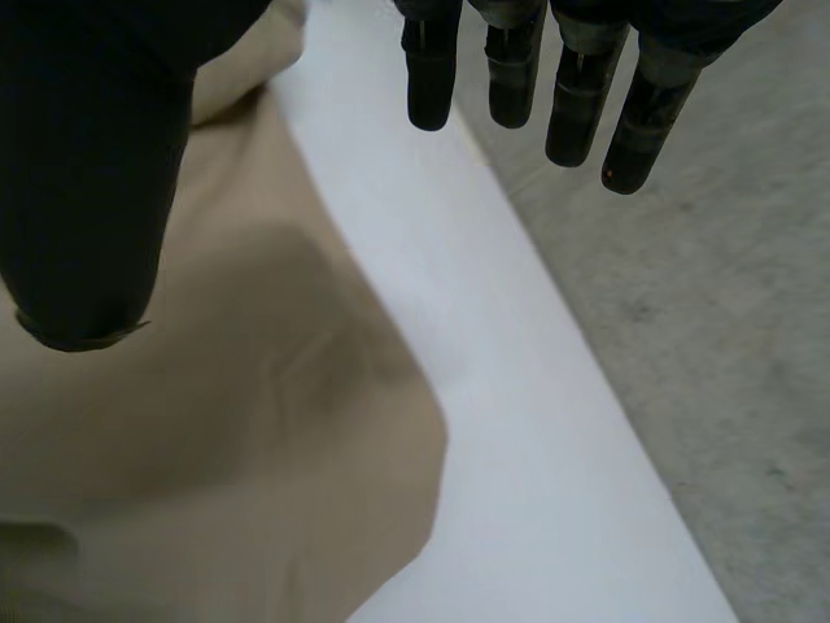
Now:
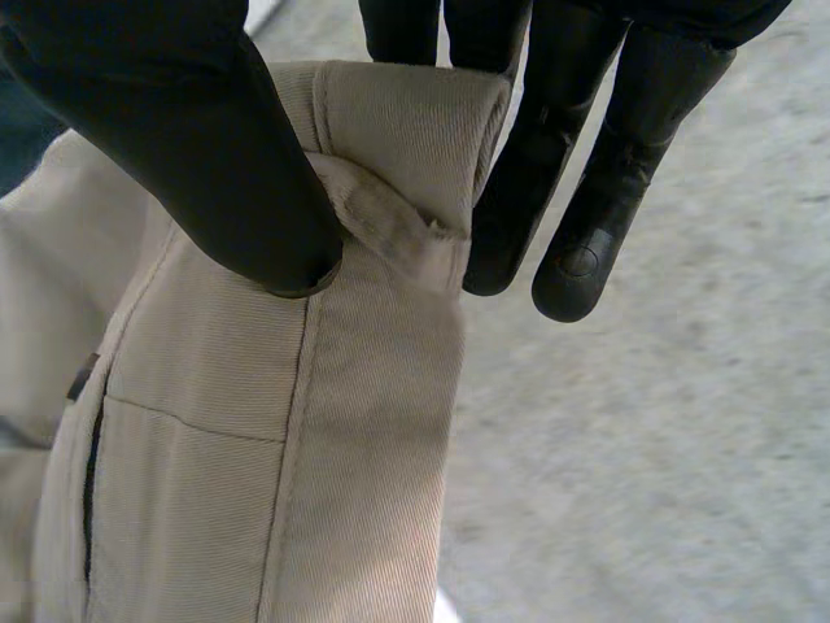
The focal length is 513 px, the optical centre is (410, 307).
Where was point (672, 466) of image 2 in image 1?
out of view
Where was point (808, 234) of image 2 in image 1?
out of view
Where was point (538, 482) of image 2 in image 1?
[732, 272]
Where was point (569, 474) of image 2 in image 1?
[773, 268]
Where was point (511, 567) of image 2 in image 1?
[677, 351]
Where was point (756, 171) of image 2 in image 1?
out of view
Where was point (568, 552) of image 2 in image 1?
[747, 345]
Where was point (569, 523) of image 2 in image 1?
[757, 318]
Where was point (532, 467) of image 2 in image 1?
[728, 257]
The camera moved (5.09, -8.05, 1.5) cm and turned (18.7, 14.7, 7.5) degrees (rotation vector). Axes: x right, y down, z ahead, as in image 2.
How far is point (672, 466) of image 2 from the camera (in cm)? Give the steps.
Match in image 1: out of view, so can't triangulate
Estimated depth ≈ 51.1 cm
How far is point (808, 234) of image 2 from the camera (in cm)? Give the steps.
Match in image 1: out of view, so can't triangulate
Estimated depth ≈ 49.5 cm
